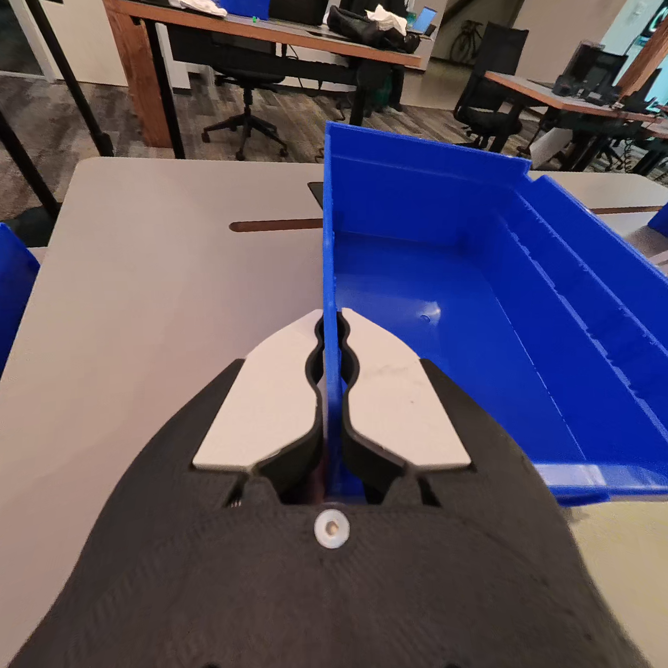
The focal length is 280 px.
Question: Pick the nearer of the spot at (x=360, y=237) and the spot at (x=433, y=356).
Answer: the spot at (x=433, y=356)

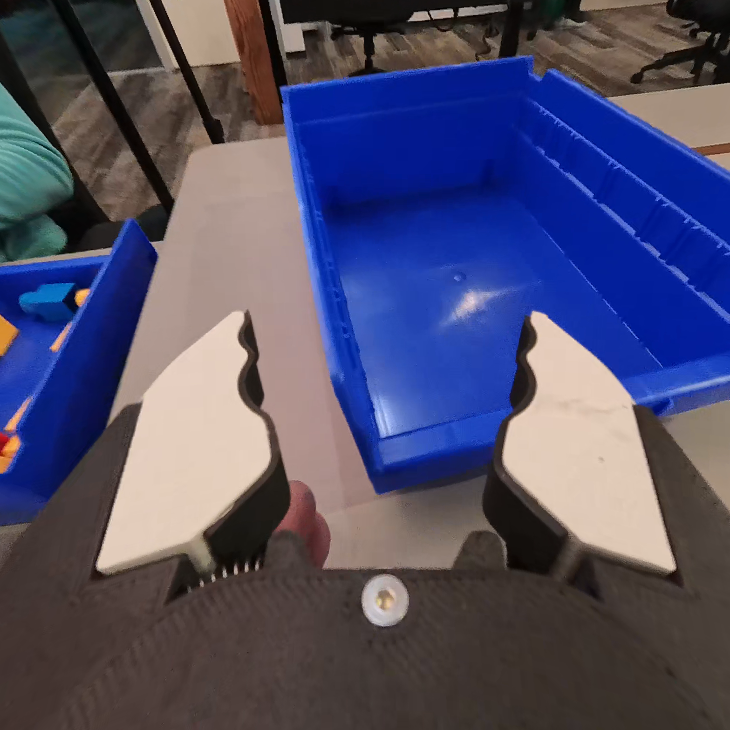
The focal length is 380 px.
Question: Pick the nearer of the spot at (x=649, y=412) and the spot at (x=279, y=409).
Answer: the spot at (x=649, y=412)

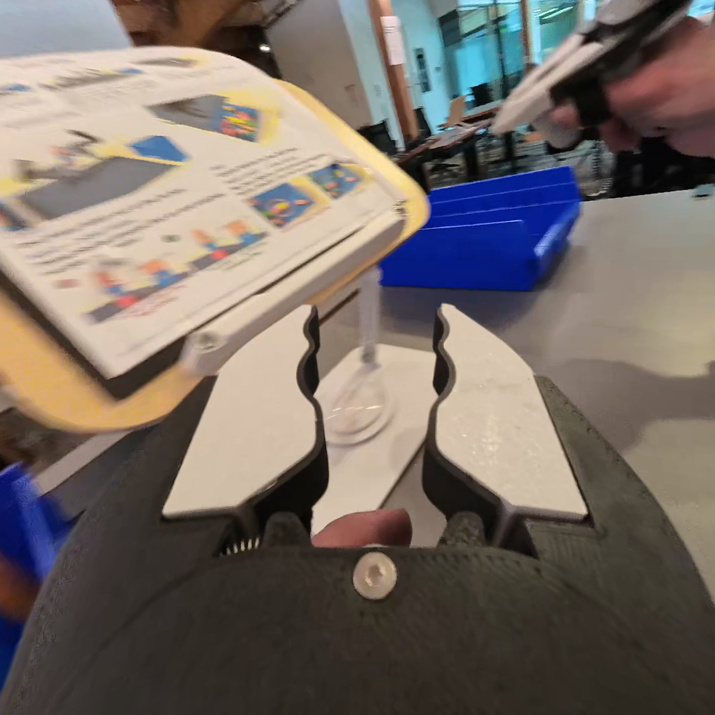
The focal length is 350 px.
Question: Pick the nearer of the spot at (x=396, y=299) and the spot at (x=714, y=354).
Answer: the spot at (x=714, y=354)

